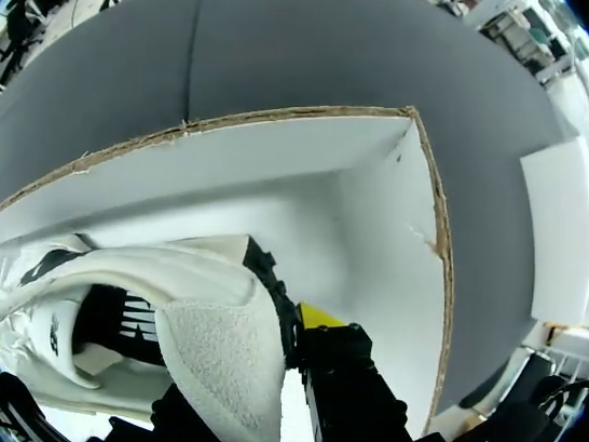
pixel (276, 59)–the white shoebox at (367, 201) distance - 157 millimetres
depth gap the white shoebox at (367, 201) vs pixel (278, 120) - 58 millimetres
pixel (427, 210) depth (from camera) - 76 millimetres
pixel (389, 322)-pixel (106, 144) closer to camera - Pixel (389, 322)
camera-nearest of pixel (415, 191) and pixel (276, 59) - Pixel (415, 191)
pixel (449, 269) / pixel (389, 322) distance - 57 millimetres
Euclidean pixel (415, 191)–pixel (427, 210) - 9 millimetres
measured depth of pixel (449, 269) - 71 millimetres
